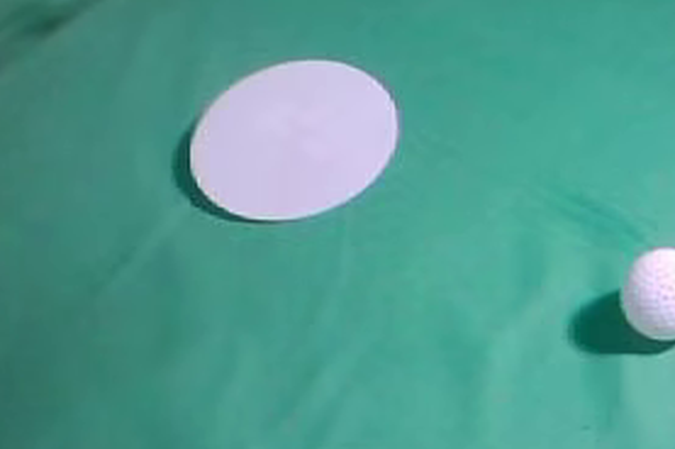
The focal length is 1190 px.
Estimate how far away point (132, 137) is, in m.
0.732
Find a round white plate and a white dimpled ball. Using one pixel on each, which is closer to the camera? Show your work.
Round white plate: at (293, 137), depth ≈ 68.8 cm
White dimpled ball: at (666, 291), depth ≈ 51.2 cm
Comparison: 51.2 < 68.8
Closer: white dimpled ball
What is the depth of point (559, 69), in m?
0.689
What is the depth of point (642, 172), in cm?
61.5
